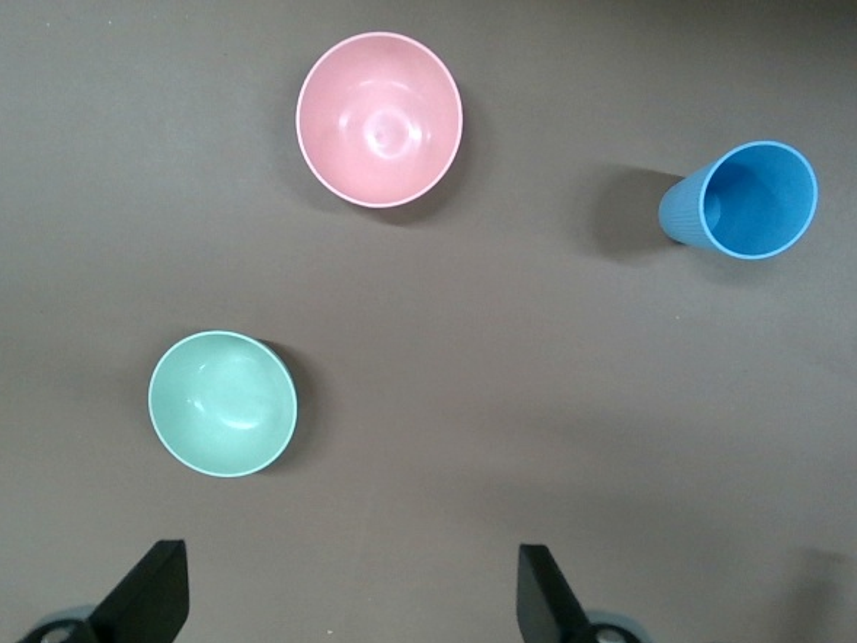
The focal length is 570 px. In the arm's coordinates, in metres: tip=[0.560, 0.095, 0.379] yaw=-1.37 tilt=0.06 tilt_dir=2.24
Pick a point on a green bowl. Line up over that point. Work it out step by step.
Green bowl: pixel (221, 392)
Going straight down, the gripper lands at: (402, 356)
Gap right in the picture: about -0.177 m
Gap up in the picture: about -0.033 m
Picture right, in the arm's axes = (cos(yaw), sin(yaw)) = (cos(-1.37), sin(-1.37)) = (0.199, -0.980)
Picture up, in the arm's axes = (-sin(yaw), cos(yaw)) = (0.980, 0.199)
Move = gap right * picture right + gap up * picture up = -0.177 * (0.199, -0.980) + (-0.033) * (0.980, 0.199) = (-0.068, 0.167) m
Target = tip + move = (0.560, 0.095) + (-0.068, 0.167) = (0.492, 0.262) m
Length of the move = sqrt((-0.068)^2 + 0.167^2) = 0.180 m
Lined up before the move (within 0.02 m)? 0.180 >= 0.02, so no
